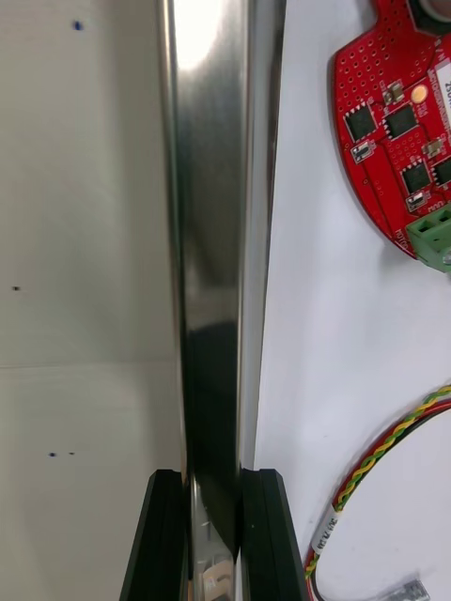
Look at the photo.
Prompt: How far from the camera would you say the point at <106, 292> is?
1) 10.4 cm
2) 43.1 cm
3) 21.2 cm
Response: 1

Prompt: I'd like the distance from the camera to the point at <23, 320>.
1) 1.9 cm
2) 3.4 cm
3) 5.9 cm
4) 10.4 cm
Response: 4

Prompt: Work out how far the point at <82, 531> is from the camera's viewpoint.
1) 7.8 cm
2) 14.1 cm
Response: 2

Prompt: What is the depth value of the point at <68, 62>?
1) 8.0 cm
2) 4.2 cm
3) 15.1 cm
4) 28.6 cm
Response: 1

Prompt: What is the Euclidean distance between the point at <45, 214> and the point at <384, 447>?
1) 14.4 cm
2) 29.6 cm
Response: 1

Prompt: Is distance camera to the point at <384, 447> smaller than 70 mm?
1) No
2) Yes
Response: 1

